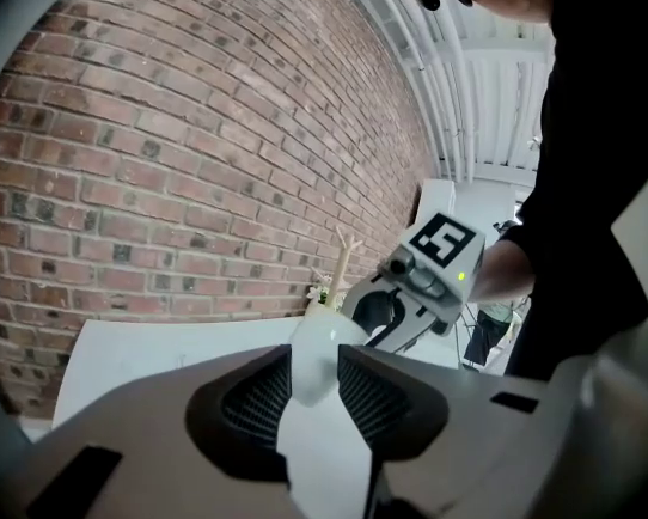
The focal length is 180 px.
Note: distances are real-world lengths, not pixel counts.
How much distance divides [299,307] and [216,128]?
2.229 ft

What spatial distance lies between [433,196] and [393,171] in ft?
1.990

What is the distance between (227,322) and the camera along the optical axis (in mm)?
501

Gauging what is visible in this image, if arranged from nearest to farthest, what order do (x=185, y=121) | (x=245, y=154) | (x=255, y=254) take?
(x=185, y=121) < (x=245, y=154) < (x=255, y=254)

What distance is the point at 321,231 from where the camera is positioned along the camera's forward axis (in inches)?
28.49

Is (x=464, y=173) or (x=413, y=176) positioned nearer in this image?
(x=413, y=176)

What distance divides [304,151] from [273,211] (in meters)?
0.239

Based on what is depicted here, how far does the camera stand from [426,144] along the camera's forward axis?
1609mm

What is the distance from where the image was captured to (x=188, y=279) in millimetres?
391

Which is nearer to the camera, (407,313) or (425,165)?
(407,313)

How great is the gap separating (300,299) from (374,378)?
0.683 m

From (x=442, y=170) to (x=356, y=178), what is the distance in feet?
7.593

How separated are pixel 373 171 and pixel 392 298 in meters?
0.919

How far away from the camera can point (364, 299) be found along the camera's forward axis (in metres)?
0.203

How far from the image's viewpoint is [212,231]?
1.360 ft

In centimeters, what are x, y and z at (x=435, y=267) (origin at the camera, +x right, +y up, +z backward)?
(10.5, -0.7, -15.6)

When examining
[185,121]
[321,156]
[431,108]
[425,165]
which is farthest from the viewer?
[425,165]

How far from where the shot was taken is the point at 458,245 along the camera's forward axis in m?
0.150

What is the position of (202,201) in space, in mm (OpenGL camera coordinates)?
(-294, 143, -378)

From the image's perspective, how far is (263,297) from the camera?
58.7cm

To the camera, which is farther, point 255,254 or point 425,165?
point 425,165

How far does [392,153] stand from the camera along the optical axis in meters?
1.044

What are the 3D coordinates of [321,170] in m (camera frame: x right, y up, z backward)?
(-0.009, 0.336, -0.640)
